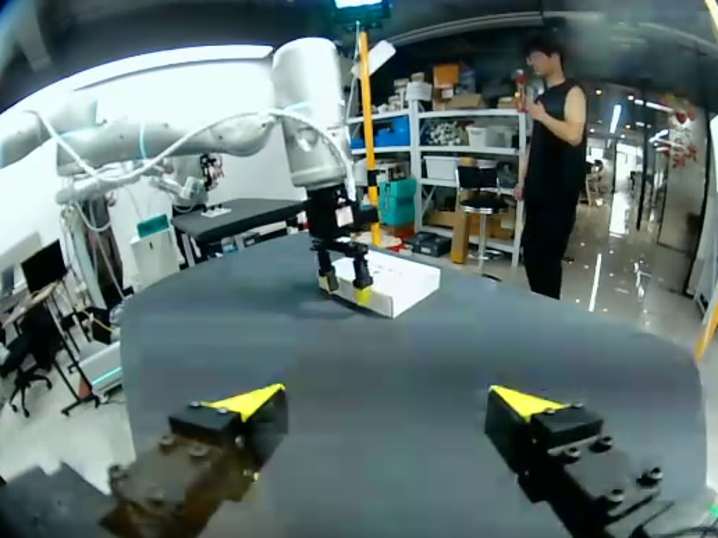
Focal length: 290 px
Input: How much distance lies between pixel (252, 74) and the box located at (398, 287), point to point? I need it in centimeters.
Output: 366.4 centimeters.
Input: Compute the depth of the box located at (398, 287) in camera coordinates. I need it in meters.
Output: 0.496 meters.
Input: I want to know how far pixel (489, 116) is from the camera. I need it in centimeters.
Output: 226.9 centimeters.
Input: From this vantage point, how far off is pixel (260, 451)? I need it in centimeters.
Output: 8.3 centimeters.
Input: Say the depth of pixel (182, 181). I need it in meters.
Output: 1.931 meters.
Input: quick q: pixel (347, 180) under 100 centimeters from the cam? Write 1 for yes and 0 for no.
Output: 1
